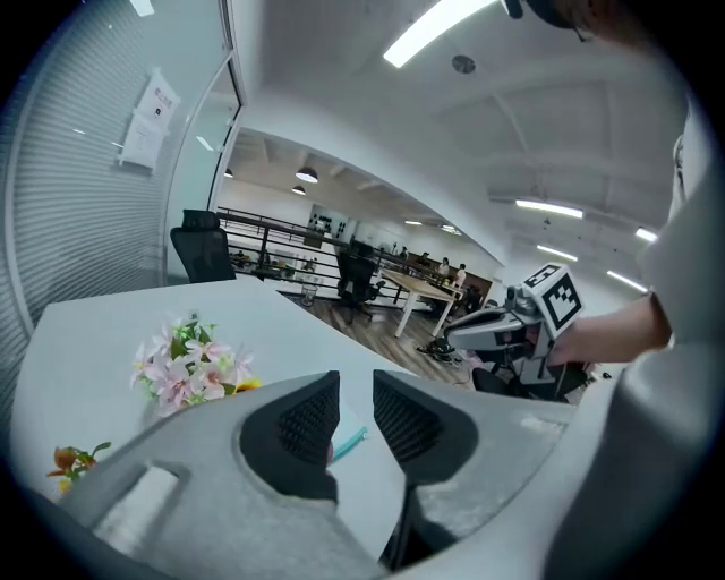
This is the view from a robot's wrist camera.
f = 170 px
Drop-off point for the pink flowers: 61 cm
**Question:** How much more depth does the surface at 390,134 have than the point near 349,443, in m?
**Answer:** The front-to-back separation from the point near 349,443 back to the surface at 390,134 is 1.87 meters.

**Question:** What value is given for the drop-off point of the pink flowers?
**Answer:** The drop-off point for the pink flowers is given as 61 cm.

**Question:** Please determine how far apart the point near 349,443 and the surface at 329,152 are. Answer in m.
**Answer:** The real-world distance between the point near 349,443 and the surface at 329,152 is approximately 2.73 meters.

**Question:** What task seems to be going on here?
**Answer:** Someone seems to be using a pair of hand-held grippers to handle flowers and other items on a table.

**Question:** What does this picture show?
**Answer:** A fisheye view from a gripper over a white table with artificial-looking flowers on it, in an office with chairs, desks and a second hand-held gripper to the right.

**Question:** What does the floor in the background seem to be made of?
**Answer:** Wood or wood-look planks

